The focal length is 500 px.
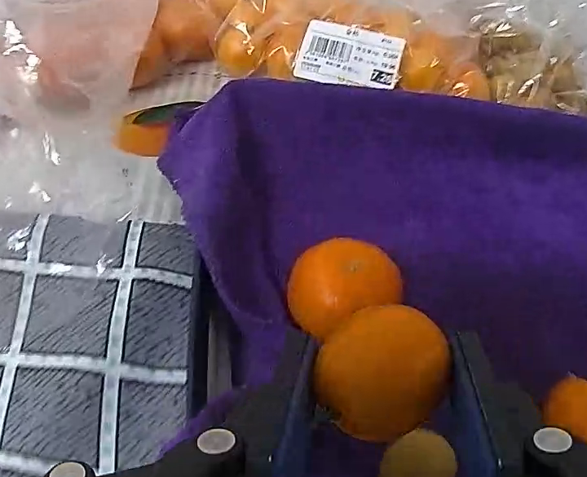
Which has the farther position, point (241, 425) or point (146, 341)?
point (146, 341)

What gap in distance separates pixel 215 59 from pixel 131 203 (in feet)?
0.398

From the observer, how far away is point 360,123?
226mm

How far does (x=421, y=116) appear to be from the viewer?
22.8 cm

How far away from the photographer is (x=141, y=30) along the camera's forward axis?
8.74 inches

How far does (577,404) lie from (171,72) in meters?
0.275

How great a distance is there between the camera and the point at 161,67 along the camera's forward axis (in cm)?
28.2

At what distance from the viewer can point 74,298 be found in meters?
0.182

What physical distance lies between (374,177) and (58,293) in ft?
0.488

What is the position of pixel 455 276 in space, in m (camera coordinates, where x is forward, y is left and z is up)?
(0.204, -0.068, -0.017)

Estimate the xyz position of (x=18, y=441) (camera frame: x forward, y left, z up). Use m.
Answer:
(0.144, 0.098, -0.069)

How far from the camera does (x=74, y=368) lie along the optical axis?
0.164 meters

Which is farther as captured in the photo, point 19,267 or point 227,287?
point 19,267

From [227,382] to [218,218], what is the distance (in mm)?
56

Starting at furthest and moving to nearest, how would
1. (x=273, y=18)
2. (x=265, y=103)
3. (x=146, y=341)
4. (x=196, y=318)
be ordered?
(x=273, y=18), (x=265, y=103), (x=146, y=341), (x=196, y=318)

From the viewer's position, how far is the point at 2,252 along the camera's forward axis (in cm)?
18.7

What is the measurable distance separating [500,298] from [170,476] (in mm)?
166

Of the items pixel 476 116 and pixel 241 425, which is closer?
pixel 241 425

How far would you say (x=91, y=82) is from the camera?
8.17 inches

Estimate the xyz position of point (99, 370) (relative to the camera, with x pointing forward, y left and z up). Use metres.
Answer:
(0.165, 0.071, -0.047)

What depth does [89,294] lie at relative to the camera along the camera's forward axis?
0.600 ft

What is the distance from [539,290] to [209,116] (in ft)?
0.534

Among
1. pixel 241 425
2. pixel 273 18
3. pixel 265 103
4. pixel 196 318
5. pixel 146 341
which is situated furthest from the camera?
pixel 273 18
